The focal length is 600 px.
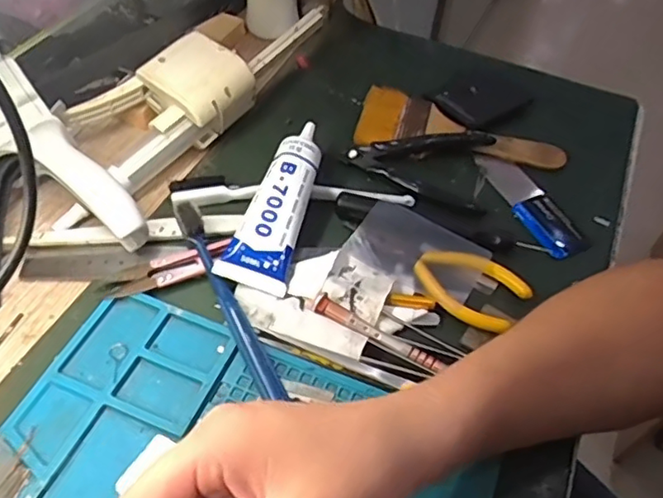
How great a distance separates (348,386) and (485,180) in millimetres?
207

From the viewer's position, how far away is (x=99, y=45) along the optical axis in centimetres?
50.9

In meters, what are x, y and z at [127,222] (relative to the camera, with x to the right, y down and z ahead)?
(-0.128, -0.017, 0.377)

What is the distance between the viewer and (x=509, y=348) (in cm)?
28.6

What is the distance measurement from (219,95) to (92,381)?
0.709 feet

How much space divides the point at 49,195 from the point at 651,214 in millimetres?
1470

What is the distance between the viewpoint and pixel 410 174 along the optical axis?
44.5 centimetres

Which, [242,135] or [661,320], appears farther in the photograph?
[242,135]

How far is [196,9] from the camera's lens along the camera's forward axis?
1.563 ft

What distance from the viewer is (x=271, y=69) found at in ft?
1.58

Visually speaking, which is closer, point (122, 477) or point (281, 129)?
point (122, 477)

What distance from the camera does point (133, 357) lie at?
1.131 ft

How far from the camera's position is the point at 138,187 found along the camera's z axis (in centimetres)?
41.9

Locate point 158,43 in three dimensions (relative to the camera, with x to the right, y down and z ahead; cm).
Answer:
(-14.2, -16.8, 49.3)

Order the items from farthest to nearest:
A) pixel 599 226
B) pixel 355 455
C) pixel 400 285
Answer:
pixel 599 226 > pixel 400 285 > pixel 355 455

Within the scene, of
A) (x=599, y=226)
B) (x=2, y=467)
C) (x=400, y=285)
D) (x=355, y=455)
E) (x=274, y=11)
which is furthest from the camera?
(x=274, y=11)

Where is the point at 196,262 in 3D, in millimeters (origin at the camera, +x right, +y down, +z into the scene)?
(-88, 9, 389)

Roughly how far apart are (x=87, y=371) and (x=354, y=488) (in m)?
0.19

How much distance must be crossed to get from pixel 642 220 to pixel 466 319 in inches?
52.10

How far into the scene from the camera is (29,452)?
0.31m

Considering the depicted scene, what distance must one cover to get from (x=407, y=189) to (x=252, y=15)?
0.836 ft

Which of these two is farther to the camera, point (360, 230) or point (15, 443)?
point (360, 230)

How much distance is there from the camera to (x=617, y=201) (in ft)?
1.48
